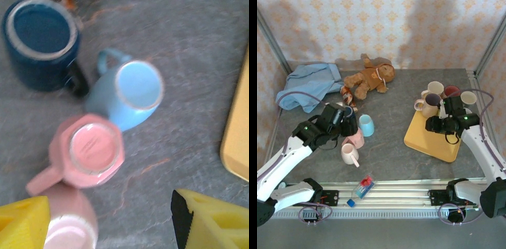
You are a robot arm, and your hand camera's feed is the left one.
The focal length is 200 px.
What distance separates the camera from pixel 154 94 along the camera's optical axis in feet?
0.737

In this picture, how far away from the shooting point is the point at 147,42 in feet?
1.169

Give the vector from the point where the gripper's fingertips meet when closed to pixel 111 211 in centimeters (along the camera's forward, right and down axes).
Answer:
(19.7, -1.2, 9.0)

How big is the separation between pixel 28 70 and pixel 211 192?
13.23 inches

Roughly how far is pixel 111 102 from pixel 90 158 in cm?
6.8

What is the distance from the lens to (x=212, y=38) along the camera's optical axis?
0.410 m

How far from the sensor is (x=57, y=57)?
211 mm

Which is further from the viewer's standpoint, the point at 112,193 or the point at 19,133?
the point at 112,193

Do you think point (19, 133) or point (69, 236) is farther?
point (19, 133)

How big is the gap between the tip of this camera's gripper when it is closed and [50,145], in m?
0.126

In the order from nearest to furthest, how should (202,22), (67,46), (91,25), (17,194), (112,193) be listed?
(67,46)
(17,194)
(112,193)
(91,25)
(202,22)

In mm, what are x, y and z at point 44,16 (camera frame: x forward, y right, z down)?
(213, -86, -117)

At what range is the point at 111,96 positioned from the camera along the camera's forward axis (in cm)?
21.6

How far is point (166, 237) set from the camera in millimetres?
314

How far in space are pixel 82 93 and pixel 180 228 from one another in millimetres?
225

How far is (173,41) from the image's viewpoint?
37.6 centimetres

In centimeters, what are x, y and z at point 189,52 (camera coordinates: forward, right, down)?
(38.5, 11.9, -13.2)

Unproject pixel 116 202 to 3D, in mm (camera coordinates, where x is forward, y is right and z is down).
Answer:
(295, -11, 114)

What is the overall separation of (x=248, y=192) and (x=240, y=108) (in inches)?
6.03

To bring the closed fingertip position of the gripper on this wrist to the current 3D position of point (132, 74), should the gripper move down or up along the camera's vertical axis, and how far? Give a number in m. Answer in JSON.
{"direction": "up", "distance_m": 0.088}

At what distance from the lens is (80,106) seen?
0.298 meters

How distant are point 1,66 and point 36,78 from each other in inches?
2.89

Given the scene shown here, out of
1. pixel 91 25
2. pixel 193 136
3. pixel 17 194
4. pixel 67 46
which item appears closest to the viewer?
pixel 67 46

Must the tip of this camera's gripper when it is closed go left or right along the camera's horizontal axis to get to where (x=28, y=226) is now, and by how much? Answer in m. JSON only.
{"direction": "left", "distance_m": 0.027}

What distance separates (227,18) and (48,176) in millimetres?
458

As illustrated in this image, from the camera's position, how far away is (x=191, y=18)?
40.0 cm

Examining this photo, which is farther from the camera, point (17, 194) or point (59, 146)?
point (17, 194)
